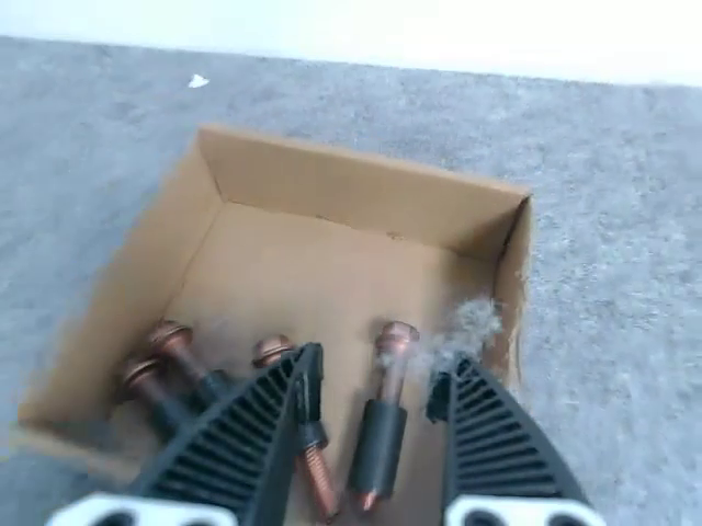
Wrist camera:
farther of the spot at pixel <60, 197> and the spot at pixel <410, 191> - the spot at pixel <60, 197>
